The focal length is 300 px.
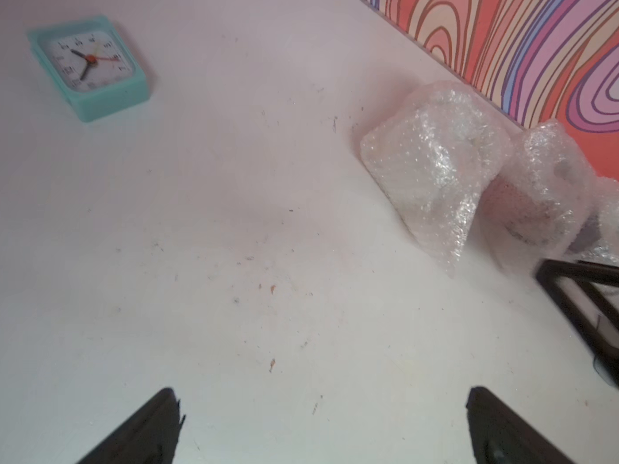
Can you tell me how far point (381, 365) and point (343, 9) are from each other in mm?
429

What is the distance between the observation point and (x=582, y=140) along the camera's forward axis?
52.9 centimetres

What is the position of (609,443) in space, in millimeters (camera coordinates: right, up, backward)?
(426, -282, -398)

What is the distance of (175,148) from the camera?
28.1 cm

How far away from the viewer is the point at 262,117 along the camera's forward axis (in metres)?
0.323

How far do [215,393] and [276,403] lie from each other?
0.053 m

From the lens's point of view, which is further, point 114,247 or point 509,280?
point 509,280

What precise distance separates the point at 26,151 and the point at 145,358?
0.578 feet

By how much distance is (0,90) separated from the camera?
24.4cm

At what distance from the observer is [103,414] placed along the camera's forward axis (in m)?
0.216

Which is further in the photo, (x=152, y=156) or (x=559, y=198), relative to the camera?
(x=559, y=198)

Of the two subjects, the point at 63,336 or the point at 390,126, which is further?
the point at 390,126

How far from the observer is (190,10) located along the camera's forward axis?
1.061 feet

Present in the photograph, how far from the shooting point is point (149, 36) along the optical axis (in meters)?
0.300

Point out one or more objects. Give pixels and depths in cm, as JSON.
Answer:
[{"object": "clock", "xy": [89, 66], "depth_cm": 24.5}]

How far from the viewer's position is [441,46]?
0.476 m

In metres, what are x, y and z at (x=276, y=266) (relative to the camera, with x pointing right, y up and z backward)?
(-0.031, -0.031, -0.288)

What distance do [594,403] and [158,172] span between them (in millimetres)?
627
